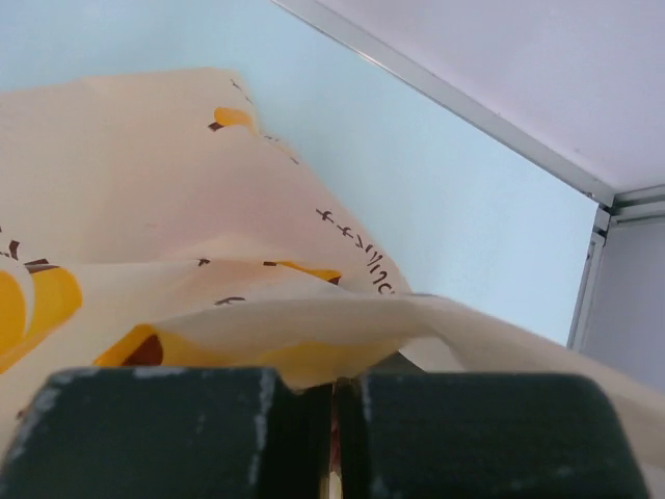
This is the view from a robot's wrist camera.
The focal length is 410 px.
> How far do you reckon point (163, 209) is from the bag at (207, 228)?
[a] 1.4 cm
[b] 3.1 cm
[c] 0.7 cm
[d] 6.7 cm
[b]
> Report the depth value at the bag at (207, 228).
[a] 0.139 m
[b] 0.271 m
[b]
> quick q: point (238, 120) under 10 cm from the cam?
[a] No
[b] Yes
[a]
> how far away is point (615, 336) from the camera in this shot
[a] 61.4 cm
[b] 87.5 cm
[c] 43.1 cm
[c]
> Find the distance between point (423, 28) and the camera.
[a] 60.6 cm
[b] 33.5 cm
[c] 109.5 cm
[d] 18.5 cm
[b]
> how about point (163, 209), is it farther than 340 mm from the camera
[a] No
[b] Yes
[a]
